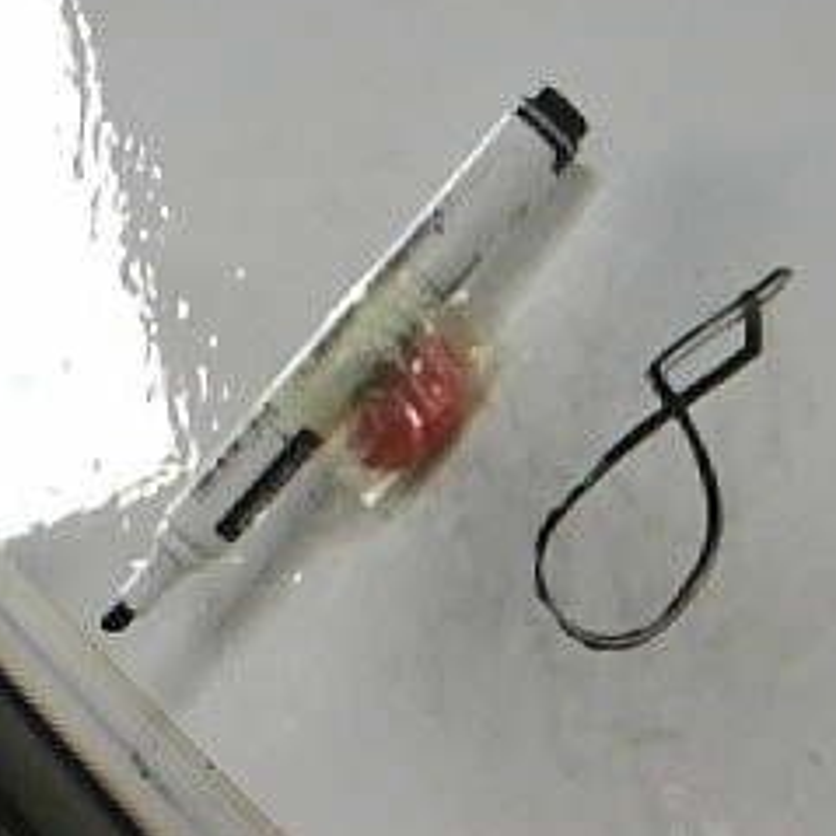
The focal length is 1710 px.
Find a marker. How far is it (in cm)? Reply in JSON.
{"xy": [508, 169], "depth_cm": 33.6}
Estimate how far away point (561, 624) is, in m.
0.31
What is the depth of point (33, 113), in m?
0.53
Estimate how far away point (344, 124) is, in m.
0.41
